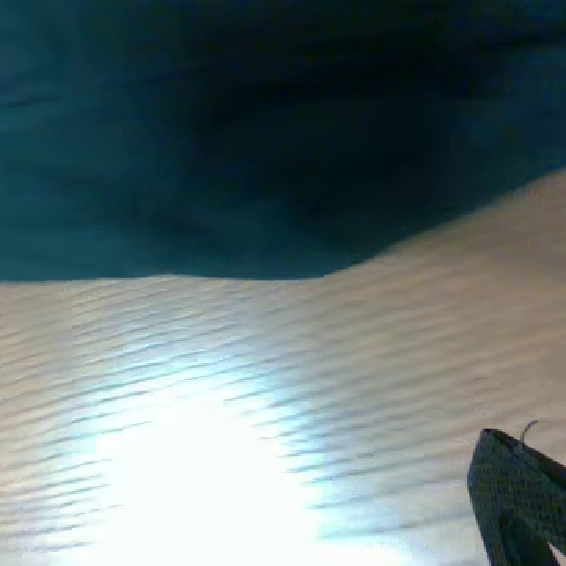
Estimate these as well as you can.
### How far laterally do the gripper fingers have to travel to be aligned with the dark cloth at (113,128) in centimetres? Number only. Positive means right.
-3.9

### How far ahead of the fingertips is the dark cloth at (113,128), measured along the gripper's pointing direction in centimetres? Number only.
12.0

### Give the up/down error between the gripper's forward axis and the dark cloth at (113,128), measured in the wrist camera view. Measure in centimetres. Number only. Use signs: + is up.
4.5

